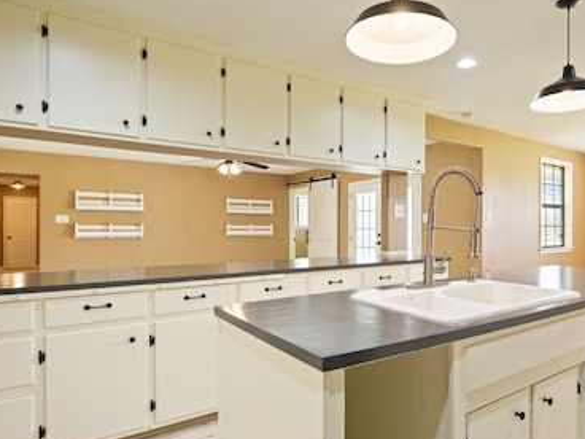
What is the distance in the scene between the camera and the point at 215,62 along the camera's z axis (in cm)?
312

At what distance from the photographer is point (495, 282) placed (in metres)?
1.91

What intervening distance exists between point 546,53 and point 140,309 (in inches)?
125

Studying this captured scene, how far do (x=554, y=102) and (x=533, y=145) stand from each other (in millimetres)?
4009

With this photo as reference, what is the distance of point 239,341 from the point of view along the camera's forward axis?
4.49ft

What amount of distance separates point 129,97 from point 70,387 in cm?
168

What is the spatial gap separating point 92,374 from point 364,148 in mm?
2554

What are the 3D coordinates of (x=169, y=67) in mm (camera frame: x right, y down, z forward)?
(-759, -987, 2971)

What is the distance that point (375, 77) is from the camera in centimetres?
354

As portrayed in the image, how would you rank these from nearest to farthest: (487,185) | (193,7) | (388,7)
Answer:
1. (388,7)
2. (193,7)
3. (487,185)

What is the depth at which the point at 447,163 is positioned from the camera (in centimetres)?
582

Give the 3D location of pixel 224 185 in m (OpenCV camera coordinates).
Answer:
(-1.10, -0.60, 7.83)

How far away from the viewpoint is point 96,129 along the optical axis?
277 cm

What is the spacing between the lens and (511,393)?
1.28 meters

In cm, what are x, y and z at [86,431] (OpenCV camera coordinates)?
(-102, 110, 237)

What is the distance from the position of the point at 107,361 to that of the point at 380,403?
1.59 m

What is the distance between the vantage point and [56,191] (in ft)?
22.3

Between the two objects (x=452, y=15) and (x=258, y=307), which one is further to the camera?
(x=452, y=15)

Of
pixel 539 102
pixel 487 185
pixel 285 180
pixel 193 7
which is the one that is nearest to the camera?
pixel 539 102

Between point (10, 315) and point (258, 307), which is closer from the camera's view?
point (258, 307)

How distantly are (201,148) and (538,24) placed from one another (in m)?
2.37

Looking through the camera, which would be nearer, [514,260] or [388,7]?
[388,7]

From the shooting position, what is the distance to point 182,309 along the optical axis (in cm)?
259
